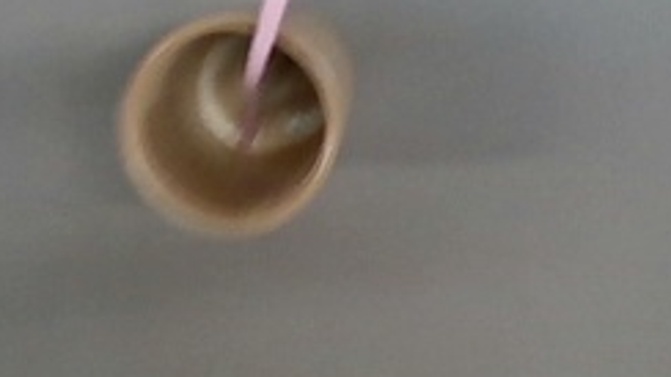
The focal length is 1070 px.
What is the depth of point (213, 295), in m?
0.534
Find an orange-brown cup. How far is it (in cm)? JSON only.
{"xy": [210, 182], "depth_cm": 44.9}
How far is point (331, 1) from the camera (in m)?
0.511
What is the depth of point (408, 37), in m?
0.513
